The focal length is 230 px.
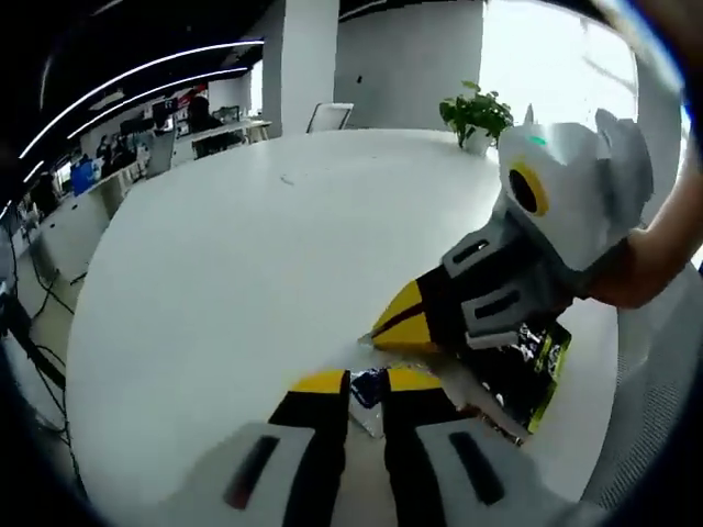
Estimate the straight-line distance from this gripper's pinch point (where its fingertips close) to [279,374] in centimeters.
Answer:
5.9

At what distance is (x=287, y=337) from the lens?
0.538 feet

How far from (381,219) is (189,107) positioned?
14.097 ft

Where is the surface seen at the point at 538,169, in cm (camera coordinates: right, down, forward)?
(7.0, -3.6, 6.3)

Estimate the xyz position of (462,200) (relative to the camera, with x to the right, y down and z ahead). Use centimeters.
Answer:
(19.5, -11.4, 38.2)

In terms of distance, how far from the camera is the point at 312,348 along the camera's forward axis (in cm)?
15.8

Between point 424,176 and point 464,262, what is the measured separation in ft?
1.30

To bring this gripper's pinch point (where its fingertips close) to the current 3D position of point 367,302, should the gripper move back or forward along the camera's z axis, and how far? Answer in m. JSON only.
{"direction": "forward", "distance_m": 0.071}

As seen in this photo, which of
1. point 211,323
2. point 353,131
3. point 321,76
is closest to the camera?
point 211,323

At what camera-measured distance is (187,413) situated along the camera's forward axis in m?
0.10

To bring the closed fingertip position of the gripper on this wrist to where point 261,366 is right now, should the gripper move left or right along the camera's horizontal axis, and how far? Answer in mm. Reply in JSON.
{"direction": "left", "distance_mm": 64}

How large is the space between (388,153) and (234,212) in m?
0.49

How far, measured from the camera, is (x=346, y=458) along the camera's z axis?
9.9cm

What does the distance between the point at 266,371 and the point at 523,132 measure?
20.4cm

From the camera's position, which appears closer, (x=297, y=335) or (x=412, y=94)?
(x=297, y=335)

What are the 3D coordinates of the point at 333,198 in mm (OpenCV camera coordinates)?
(-36, -102, 355)

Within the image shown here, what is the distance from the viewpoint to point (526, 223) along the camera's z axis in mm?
105

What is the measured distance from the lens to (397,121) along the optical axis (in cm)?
252.8

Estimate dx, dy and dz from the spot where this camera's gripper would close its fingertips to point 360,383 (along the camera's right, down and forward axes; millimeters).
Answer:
(5, 27, 10)

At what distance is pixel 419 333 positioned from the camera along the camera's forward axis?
0.429 ft

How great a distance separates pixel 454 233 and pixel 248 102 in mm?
6006

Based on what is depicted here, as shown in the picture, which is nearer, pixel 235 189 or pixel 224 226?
pixel 224 226

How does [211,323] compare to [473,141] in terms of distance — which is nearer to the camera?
[211,323]

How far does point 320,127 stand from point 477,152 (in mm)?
800

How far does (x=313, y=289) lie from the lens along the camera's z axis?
20.4cm

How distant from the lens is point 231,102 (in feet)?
12.59

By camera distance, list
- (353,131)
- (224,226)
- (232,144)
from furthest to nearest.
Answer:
(232,144) > (353,131) > (224,226)
